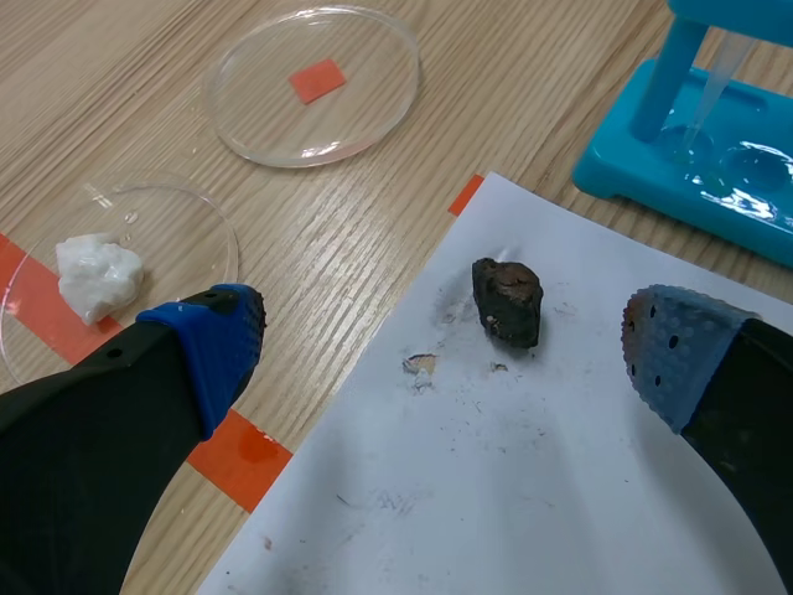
The direct distance between the mineral near column 508, row 300 and the paper sheet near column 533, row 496 works out to 5.3 cm.
The mineral measures 1.9 cm across.
The distance from the camera to the mineral comes out to 13.3 cm.
